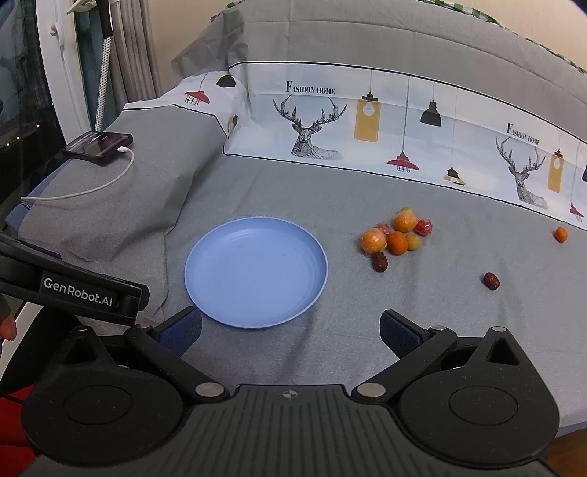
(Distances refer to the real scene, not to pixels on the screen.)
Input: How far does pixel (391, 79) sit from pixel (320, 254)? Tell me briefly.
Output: The estimated distance from pixel (391, 79) to pixel (320, 254) is 51.5 centimeters.
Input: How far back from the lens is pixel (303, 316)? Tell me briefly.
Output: The camera is separated from pixel (303, 316) by 34.5 centimeters.
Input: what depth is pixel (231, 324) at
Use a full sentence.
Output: From the viewpoint of this photo, pixel (231, 324) is 32.1 centimeters away.
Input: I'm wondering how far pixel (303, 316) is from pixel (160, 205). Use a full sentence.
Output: Measured point to point, pixel (160, 205) and pixel (303, 316) are 27.7 centimeters apart.
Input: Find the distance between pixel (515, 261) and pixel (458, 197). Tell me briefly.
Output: The distance from pixel (515, 261) to pixel (458, 197) is 20.2 centimeters.
